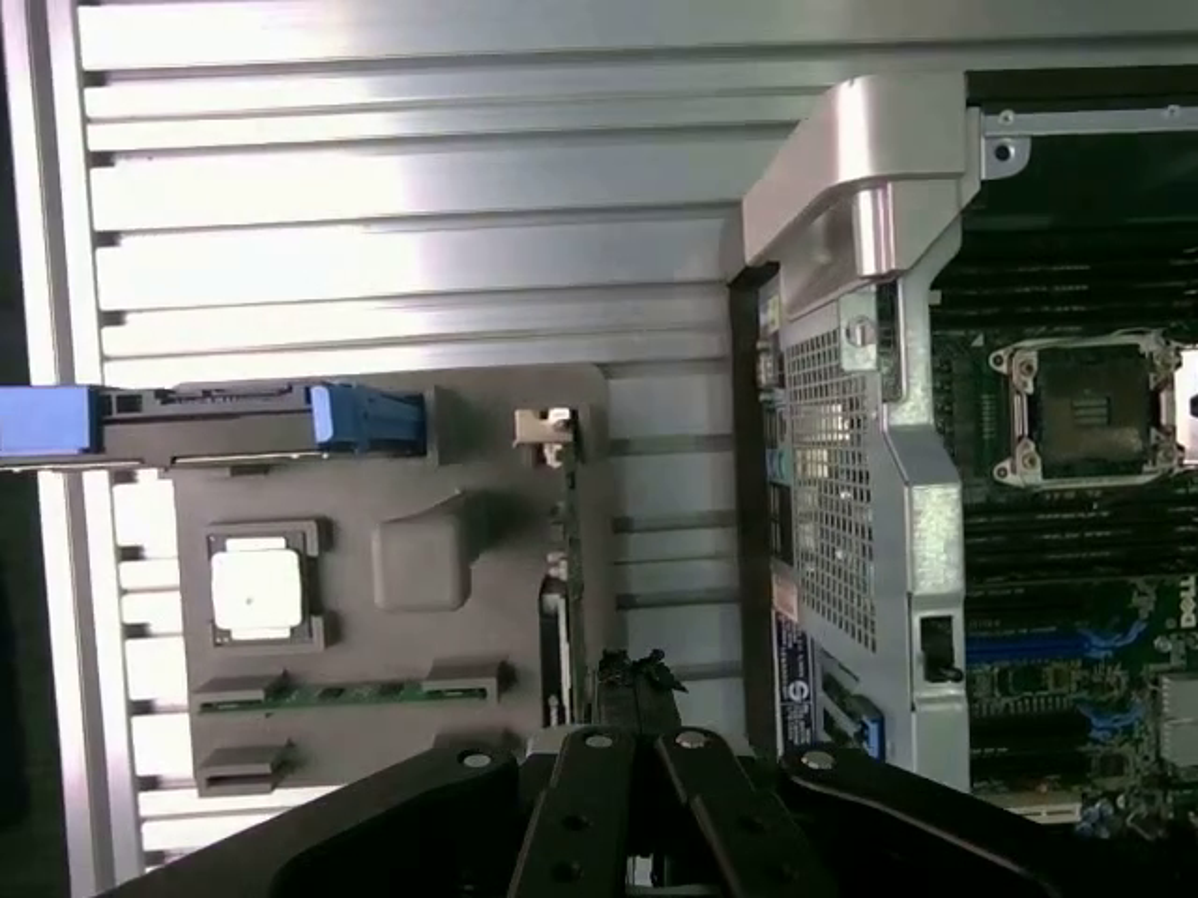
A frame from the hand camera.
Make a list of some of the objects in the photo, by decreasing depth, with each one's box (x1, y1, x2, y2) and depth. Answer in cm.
- gray foam tray: [172, 365, 616, 786]; 37.2 cm
- green computer motherboard: [932, 193, 1198, 838]; 36.6 cm
- green RAM module: [198, 681, 489, 713]; 35.4 cm

